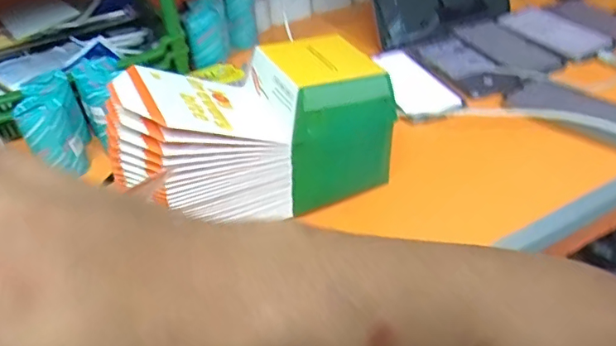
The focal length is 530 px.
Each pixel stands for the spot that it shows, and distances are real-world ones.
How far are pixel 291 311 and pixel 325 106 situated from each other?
0.904 ft

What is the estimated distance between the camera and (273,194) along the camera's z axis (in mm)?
472

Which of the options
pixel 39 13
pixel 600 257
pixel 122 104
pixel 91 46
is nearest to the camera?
pixel 122 104

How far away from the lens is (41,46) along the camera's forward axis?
703mm

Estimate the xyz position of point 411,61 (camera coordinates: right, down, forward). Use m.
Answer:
(0.136, -0.147, 0.698)

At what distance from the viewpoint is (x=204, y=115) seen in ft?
1.375

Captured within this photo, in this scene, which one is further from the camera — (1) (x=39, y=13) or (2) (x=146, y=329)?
(1) (x=39, y=13)

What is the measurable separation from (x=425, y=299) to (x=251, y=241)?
7.7cm

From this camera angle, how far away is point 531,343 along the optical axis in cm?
24.6

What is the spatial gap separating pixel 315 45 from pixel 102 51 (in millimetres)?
292

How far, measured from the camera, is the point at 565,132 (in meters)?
0.571

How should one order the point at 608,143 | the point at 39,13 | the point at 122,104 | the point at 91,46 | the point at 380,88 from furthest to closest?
the point at 39,13, the point at 91,46, the point at 608,143, the point at 380,88, the point at 122,104

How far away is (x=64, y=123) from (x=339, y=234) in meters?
0.426

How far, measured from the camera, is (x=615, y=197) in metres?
0.559

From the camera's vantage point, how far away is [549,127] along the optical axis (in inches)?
22.76

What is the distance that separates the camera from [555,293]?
0.270m

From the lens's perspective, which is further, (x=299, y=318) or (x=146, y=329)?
(x=299, y=318)

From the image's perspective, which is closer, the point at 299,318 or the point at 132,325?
the point at 132,325

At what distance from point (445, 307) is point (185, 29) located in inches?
22.56

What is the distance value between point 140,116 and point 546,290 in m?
0.295

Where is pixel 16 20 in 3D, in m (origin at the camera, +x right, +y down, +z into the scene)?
(-0.413, -0.216, 0.747)

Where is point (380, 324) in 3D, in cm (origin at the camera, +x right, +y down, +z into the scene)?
(2.8, 5.8, 20.2)

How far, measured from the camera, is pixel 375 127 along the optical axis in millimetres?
474
